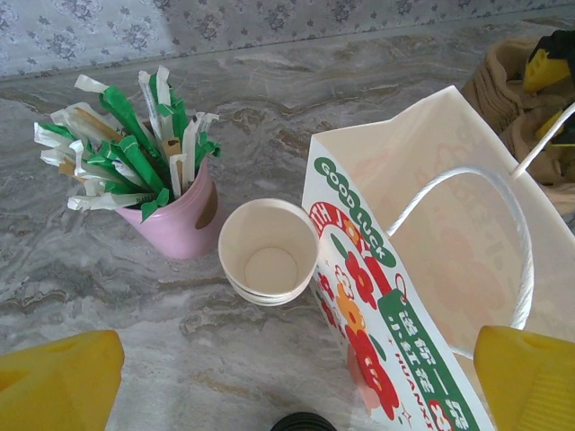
point (x=63, y=135) vs the white paper bag near (x=422, y=270) closest = point (x=63, y=135)
point (x=384, y=30) distance to camera (centimeters) = 63.6
distance camera to point (x=344, y=397) (centimeters) = 40.5
point-to-point distance point (x=507, y=230)–point (x=344, y=397) (centimeters) = 27.1
measured depth of point (x=344, y=325) (centimeters) = 36.0
point (x=482, y=292) or point (x=507, y=230) in front = point (x=507, y=230)
